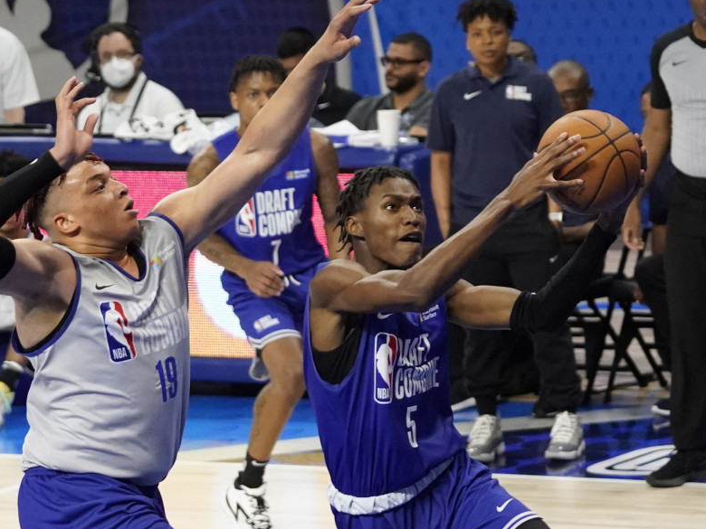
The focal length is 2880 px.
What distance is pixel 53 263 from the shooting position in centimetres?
696

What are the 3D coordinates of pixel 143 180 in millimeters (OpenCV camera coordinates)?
(-1225, -492, 16818)

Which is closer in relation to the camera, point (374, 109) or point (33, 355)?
point (33, 355)

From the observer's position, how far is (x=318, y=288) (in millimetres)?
7886

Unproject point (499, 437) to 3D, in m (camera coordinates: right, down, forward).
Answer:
(0.72, 0.85, 14.22)

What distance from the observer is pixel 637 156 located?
7.47m

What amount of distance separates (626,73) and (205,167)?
12033mm

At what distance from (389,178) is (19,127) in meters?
9.71

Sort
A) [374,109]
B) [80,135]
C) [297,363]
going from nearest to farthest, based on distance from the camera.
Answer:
[80,135]
[297,363]
[374,109]

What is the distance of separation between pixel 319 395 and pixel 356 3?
45.1 inches

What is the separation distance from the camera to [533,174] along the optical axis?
21.8 feet

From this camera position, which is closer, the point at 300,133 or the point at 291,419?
the point at 300,133

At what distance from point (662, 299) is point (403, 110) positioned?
290 centimetres

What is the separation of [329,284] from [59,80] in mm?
18734

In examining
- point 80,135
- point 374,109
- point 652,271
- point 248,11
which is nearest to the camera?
point 80,135

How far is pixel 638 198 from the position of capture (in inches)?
588

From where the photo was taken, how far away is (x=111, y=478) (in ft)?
23.3

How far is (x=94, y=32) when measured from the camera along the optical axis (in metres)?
18.7

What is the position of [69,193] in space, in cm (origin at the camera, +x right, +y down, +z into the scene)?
(-72, -18, 727)

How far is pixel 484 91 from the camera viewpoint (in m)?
14.3

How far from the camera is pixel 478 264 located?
562 inches

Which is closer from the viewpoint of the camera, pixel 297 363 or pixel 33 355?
pixel 33 355

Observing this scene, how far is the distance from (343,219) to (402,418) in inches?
30.8
